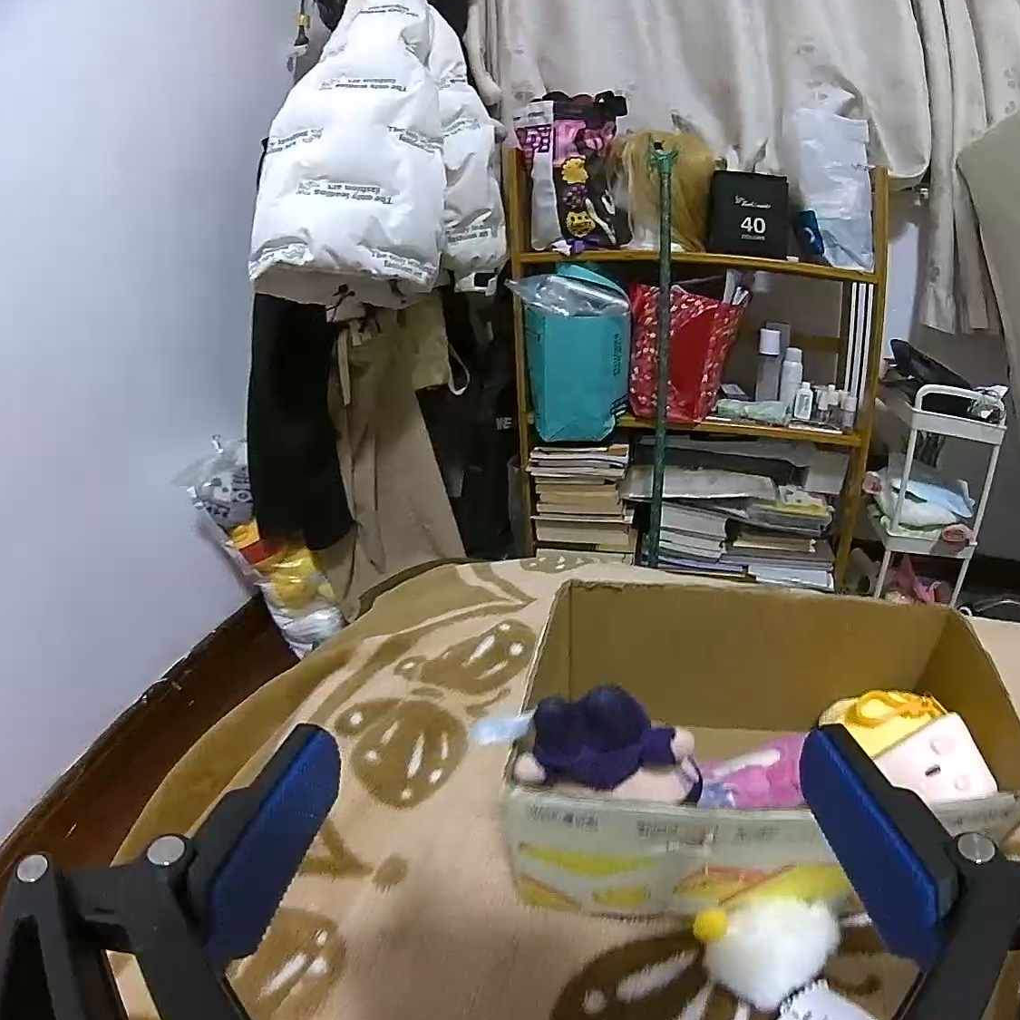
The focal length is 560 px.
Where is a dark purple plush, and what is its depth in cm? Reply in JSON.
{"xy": [596, 740], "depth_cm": 18.8}
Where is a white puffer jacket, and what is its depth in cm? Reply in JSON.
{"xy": [379, 191], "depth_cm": 59.8}
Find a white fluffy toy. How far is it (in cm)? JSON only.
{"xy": [767, 949], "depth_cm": 18.6}
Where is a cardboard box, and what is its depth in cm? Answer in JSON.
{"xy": [742, 666], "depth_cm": 32.1}
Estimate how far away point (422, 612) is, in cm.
52.2
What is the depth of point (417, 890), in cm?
25.9
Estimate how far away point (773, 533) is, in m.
1.12
